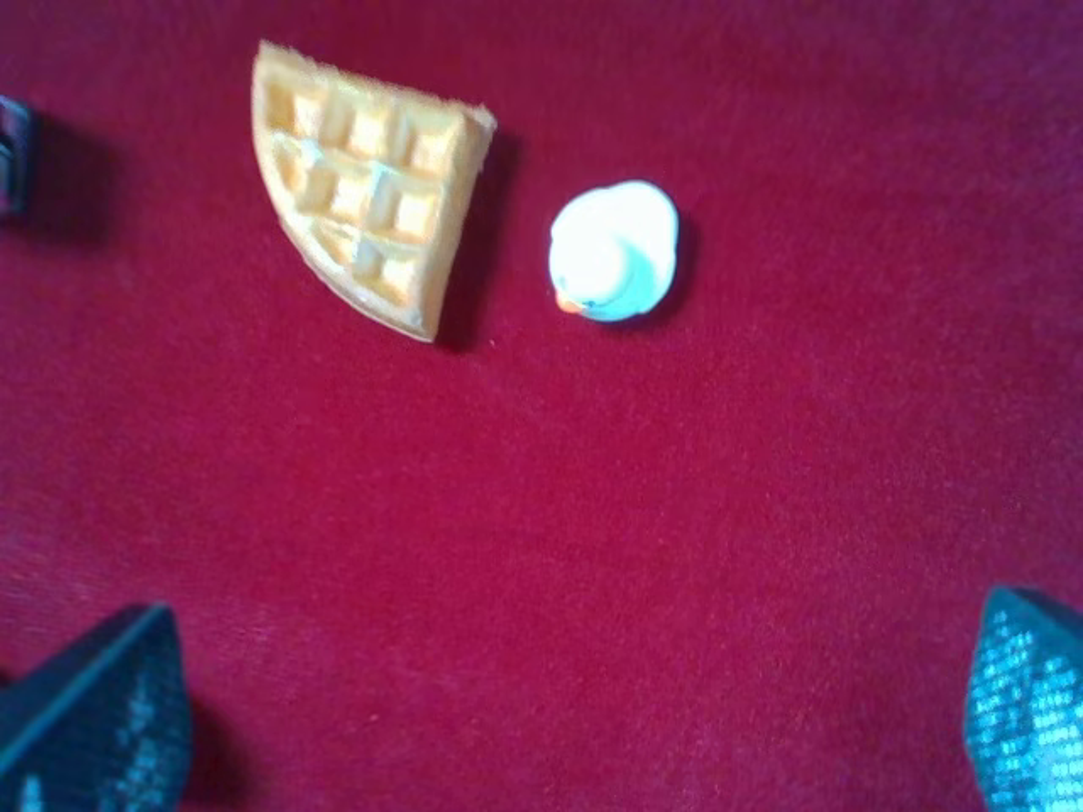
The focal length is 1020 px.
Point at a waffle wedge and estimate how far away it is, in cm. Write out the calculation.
Location: (368, 180)
Endpoints: (259, 166), (463, 228)
Size in pixels = √((463 − 259)² + (228 − 166)²) = 213 px
True size ≈ 7.3 cm
Distance = focal length × true size ÷ size in pixels = 1020 × 7.3 ÷ 213 = 35.0 cm
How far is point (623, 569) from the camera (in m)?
0.385
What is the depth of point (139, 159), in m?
0.390
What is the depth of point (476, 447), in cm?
38.7
